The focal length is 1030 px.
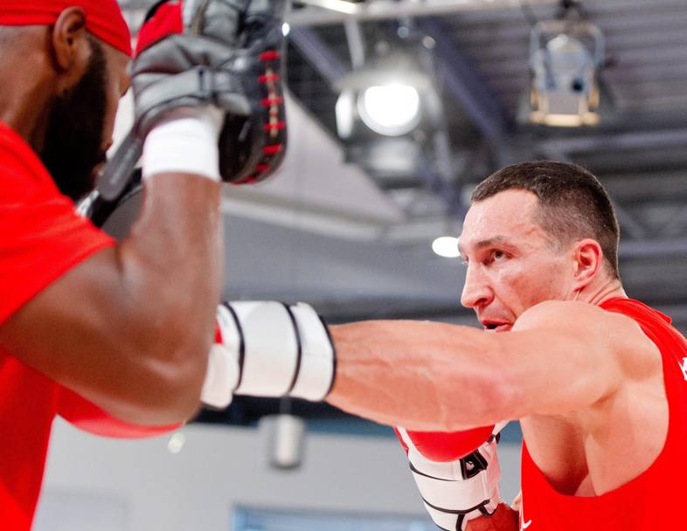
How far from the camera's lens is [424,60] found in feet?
21.0

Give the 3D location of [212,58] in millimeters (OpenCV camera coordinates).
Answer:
(-180, -287, 1419)

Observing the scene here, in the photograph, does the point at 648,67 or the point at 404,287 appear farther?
the point at 404,287

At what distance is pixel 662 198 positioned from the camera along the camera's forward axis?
32.2ft

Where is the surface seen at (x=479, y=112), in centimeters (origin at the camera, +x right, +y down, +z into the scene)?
(110, -124, 831)

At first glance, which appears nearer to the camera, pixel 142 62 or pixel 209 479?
pixel 142 62

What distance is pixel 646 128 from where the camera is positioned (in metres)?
8.45

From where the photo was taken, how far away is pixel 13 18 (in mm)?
1498

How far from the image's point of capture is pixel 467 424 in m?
1.63

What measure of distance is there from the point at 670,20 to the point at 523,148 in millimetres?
1811

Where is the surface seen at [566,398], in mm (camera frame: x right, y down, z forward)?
(367, 219, 1689)

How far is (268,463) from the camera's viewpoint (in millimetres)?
9328

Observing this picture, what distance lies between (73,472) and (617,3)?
6732 millimetres

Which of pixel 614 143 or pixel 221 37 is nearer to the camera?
pixel 221 37

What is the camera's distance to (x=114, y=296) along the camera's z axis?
4.17 feet

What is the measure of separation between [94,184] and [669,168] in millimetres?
8295

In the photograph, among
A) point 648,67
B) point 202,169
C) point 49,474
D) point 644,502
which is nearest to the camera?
point 202,169

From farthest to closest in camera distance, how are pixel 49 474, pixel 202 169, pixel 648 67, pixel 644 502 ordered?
pixel 49 474, pixel 648 67, pixel 644 502, pixel 202 169

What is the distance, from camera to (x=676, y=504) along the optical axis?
1.85 metres

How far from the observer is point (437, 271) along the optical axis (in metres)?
11.1

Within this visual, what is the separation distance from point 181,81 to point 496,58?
6.85 meters

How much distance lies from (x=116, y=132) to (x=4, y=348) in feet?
10.2

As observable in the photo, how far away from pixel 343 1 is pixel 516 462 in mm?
5845
